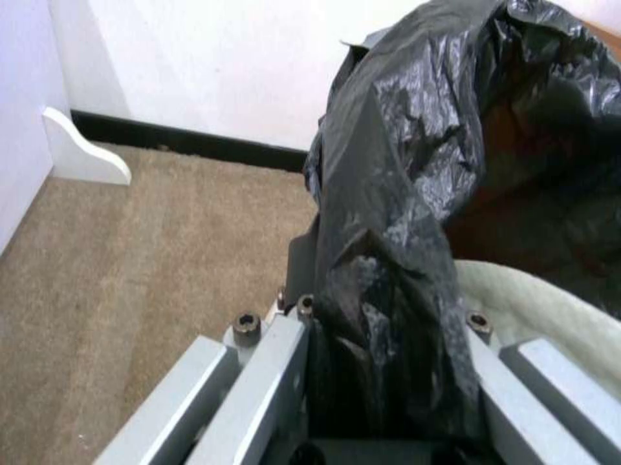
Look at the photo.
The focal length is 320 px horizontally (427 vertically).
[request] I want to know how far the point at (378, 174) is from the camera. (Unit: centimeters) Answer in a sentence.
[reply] From where the picture was taken, the point at (378, 174) is about 9.1 centimeters away.
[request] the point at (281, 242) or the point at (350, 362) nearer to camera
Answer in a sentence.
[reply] Between the point at (350, 362) and the point at (281, 242), the nearer to the camera turns out to be the point at (350, 362).
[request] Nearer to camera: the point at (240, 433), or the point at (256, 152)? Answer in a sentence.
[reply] Between the point at (240, 433) and the point at (256, 152), the lens is nearest to the point at (240, 433).
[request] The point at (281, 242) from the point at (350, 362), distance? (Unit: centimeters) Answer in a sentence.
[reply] Between the point at (281, 242) and the point at (350, 362), the distance is 59.1 centimeters.
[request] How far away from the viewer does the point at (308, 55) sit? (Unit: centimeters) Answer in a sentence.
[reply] The z-distance from the camera to the point at (308, 55) is 70.0 centimeters.
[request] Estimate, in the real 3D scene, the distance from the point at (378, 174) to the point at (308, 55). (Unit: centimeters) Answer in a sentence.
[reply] distance from the point at (378, 174) to the point at (308, 55) is roughly 67.1 centimeters
